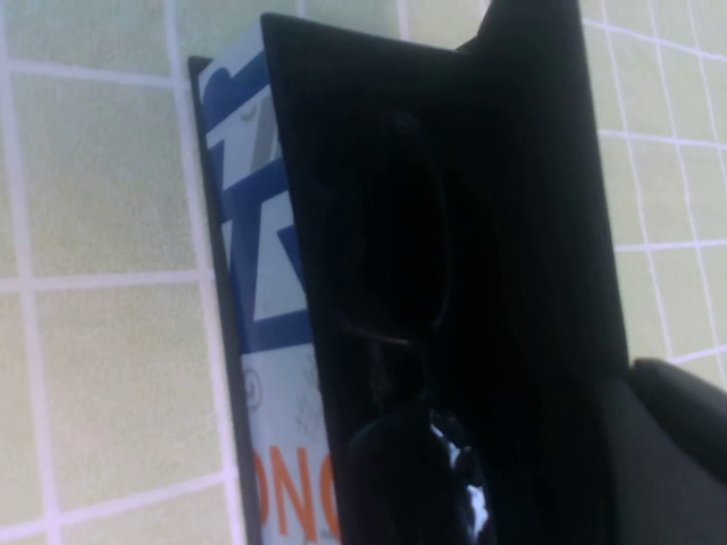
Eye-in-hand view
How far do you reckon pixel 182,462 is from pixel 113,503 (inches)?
Around 0.7 inches, point to point.
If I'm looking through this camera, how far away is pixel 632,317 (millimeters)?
290 millimeters.
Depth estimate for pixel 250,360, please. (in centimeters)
Pixel 250,360 sits about 16.6 centimeters away.
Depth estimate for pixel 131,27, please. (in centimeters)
It's about 17.2 centimeters away.
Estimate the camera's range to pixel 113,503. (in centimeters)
Roughly 14.9 centimeters from the viewpoint.
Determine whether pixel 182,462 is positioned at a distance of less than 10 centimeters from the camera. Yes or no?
no
